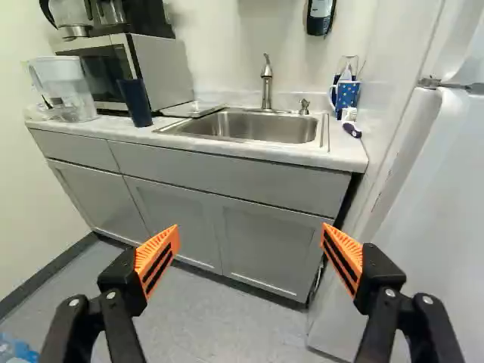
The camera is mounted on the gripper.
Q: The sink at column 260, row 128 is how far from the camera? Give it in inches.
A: 37.8 in
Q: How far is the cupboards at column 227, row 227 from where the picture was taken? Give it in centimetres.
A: 76.5 cm
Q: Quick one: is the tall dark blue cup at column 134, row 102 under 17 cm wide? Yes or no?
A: yes
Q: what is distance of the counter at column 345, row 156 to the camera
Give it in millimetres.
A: 466 mm
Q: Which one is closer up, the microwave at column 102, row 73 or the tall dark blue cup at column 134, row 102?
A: the tall dark blue cup
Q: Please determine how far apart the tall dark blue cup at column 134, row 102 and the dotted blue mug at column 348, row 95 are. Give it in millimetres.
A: 849 mm
